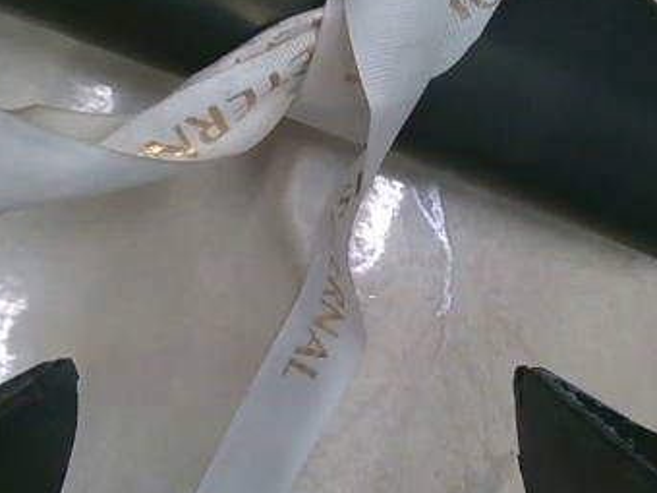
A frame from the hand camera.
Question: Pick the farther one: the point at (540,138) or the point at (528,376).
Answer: the point at (540,138)

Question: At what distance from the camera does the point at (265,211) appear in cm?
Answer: 21.9cm

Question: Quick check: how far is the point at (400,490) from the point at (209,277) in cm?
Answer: 8.9cm

